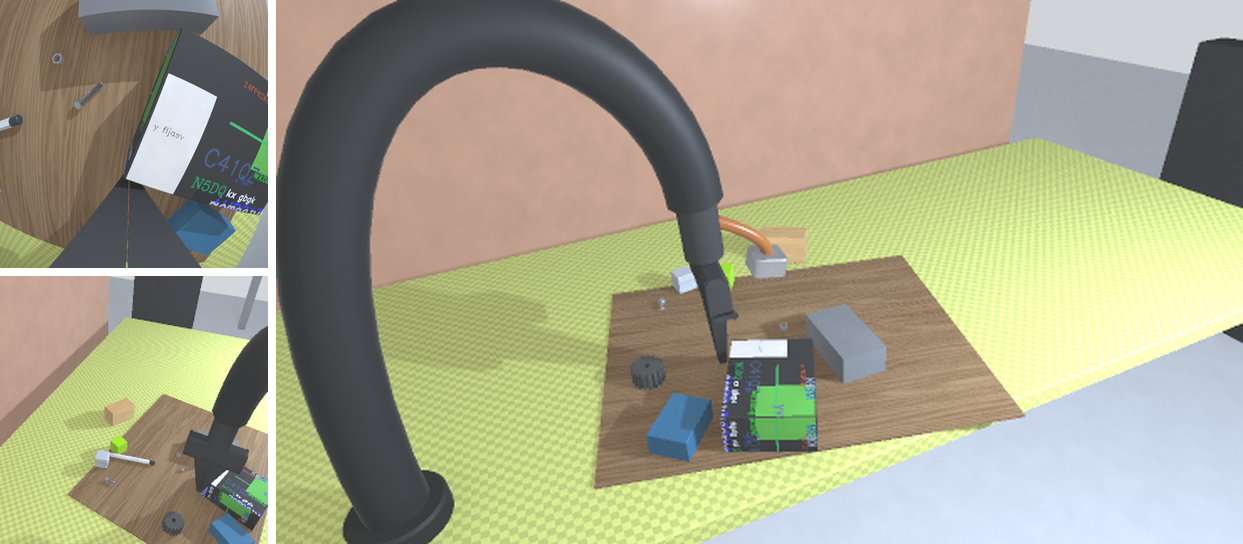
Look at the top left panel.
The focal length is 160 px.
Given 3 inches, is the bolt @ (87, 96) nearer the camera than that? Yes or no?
No.

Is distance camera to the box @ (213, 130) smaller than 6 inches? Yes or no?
Yes.

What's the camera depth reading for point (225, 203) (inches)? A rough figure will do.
Judging by eye, point (225, 203) is 4 inches from the camera.

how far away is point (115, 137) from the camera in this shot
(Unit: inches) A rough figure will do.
Measured from the camera, point (115, 137) is 5 inches away.

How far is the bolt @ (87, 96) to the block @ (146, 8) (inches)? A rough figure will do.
The direct distance between the bolt @ (87, 96) and the block @ (146, 8) works out to 3 inches.

